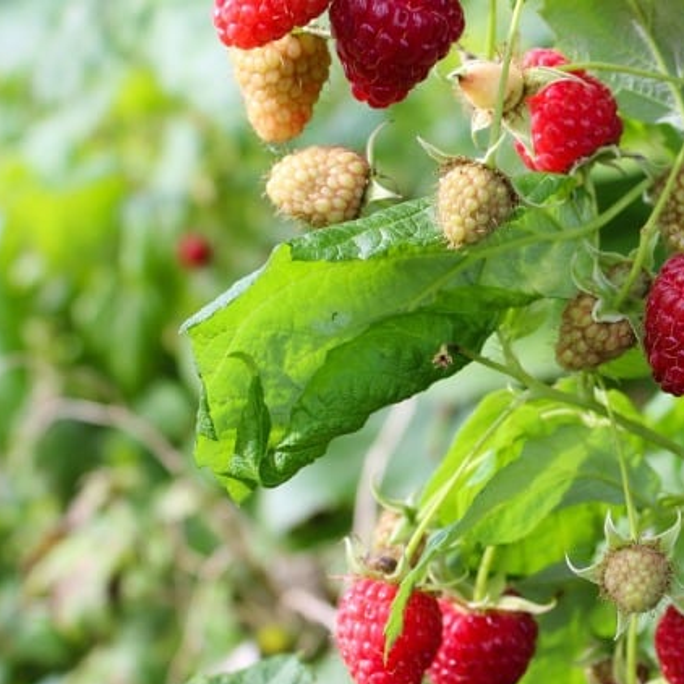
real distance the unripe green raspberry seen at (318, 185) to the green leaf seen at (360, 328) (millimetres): 25
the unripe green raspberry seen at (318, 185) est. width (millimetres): 13
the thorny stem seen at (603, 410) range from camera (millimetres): 446
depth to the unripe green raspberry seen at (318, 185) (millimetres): 412
